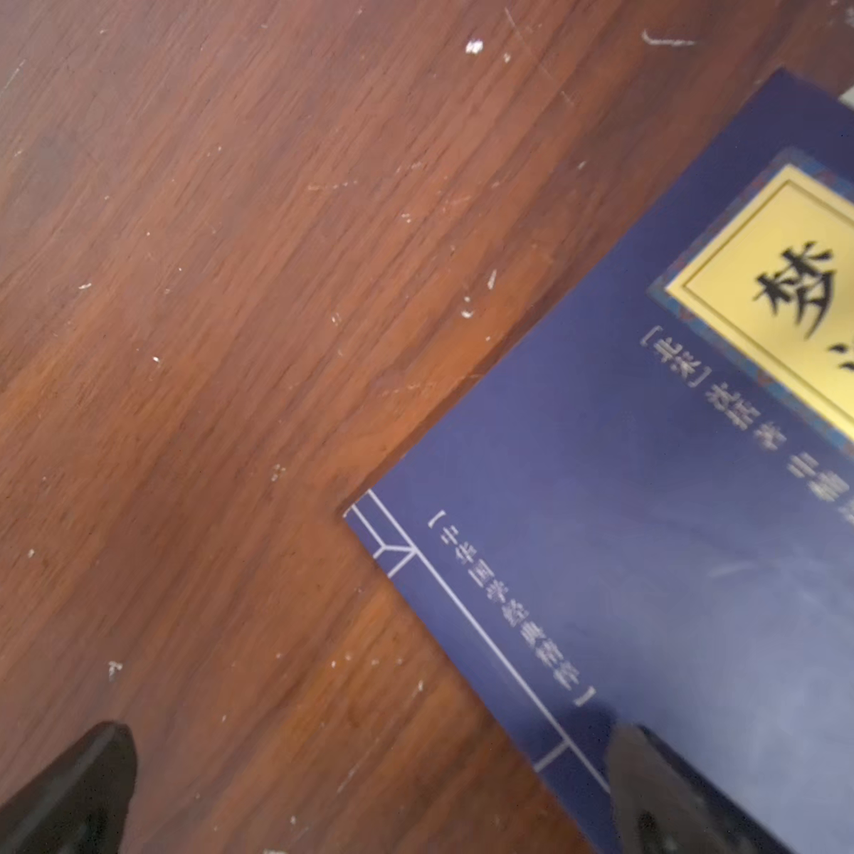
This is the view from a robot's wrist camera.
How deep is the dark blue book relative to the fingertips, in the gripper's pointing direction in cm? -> 2.1 centimeters
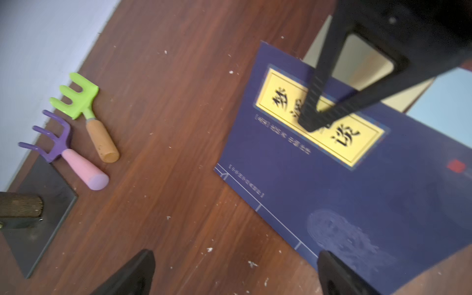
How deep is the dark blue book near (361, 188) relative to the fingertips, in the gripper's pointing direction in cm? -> 2.9 centimeters
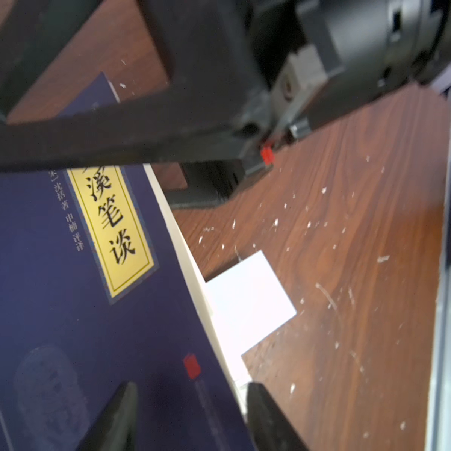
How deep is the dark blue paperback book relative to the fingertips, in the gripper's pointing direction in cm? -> 3.9 centimeters
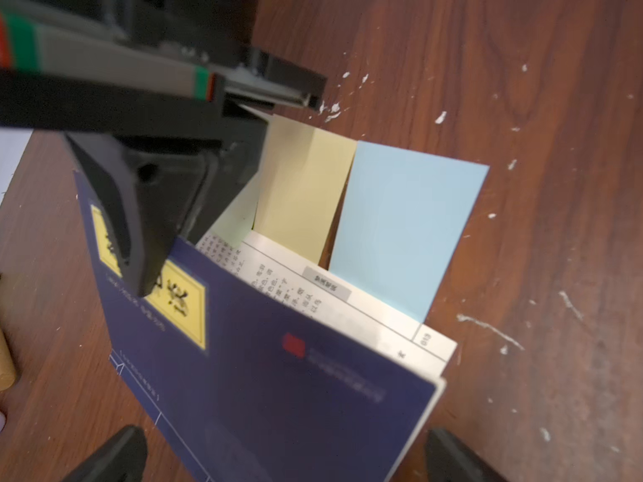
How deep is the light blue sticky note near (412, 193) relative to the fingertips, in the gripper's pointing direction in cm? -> 8.9 centimeters
